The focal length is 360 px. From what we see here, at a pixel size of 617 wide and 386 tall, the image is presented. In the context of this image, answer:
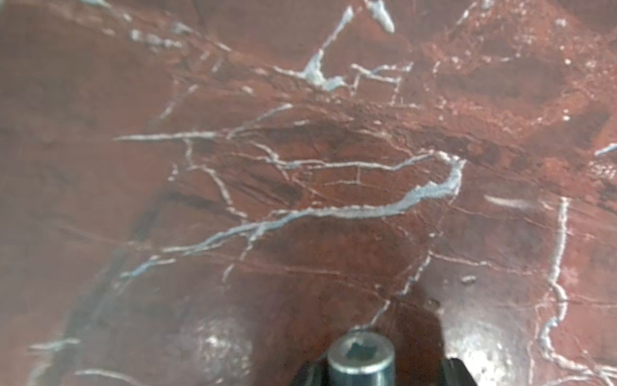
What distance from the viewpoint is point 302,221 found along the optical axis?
9.7 cm

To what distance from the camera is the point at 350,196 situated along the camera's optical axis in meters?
0.10

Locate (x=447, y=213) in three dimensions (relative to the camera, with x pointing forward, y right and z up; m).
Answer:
(0.092, 0.038, -0.005)

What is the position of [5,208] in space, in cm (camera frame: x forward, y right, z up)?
(10.5, -7.3, -0.3)

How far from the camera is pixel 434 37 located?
0.286 feet

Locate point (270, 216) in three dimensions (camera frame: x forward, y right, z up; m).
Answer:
(0.098, -0.009, -0.006)

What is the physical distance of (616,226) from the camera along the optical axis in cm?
8.7

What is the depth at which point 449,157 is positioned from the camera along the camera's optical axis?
9.0 centimetres

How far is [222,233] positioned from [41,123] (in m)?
0.05

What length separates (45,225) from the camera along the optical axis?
0.10 meters

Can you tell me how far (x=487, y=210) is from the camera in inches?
3.58

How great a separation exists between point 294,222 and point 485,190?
0.05m

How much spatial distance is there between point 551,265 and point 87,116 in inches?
5.03

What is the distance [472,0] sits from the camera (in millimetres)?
85

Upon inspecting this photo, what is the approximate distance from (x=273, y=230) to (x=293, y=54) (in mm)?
43

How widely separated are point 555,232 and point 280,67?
86mm

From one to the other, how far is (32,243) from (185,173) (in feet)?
0.13

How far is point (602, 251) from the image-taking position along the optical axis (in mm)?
89
